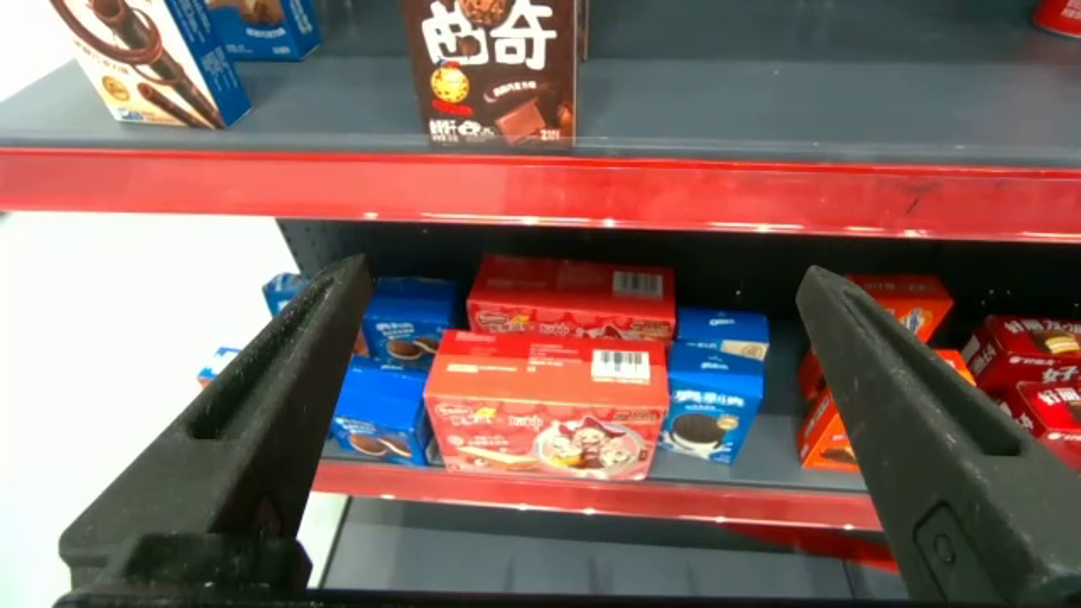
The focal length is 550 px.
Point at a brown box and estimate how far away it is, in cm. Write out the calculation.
Position in the image: (494, 48)
Endpoints: (414, 73), (576, 73)
Span in pixels = 576 − 414 = 162 px
Real span ≈ 9.0 cm
Distance from the camera = focal length × real span / span in pixels = 550 × 9.0 / 162 = 30.6 cm
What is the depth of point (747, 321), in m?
0.619
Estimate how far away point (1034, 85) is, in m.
0.376
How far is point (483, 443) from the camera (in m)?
0.600
